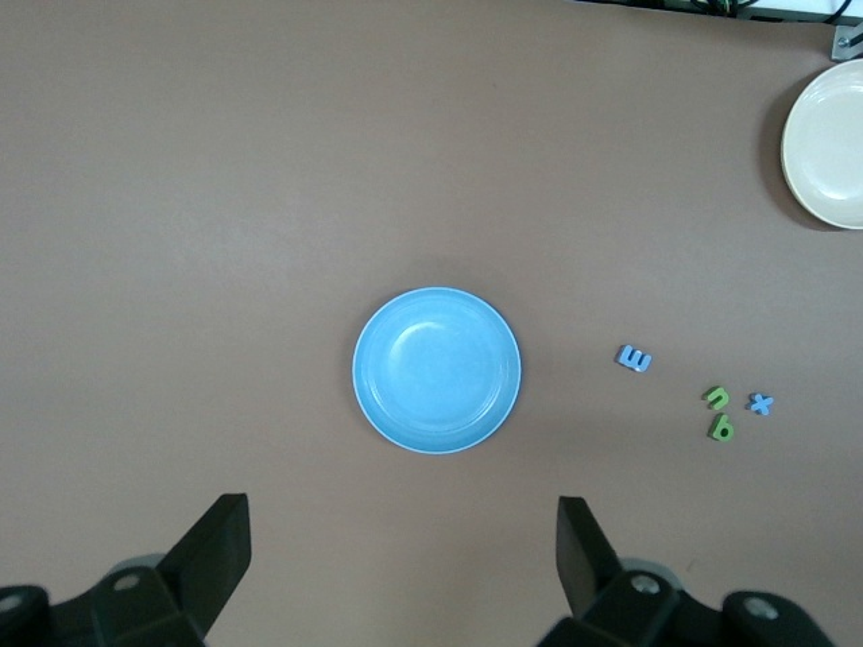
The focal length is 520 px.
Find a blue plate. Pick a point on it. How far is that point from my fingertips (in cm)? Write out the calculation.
Where the fingertips would meet: at (403, 526), depth ~ 16.4 cm
Blue plate: at (436, 356), depth ~ 63.8 cm
Ahead = object depth - fingertip depth = 63.8 - 16.4 = 47.4 cm
Right of the fingertips ~ 1.1 cm
Down from the fingertips ~ -2.9 cm
Straight-line distance = sqrt(ahead**2 + right**2 + down**2) = sqrt(47.4**2 + 1.1**2 + (-2.9)**2) = 47.5 cm
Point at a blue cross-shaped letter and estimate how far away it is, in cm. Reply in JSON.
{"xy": [759, 403], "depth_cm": 65.7}
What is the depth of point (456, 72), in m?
0.624
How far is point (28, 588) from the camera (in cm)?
10.3
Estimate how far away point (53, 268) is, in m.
0.621
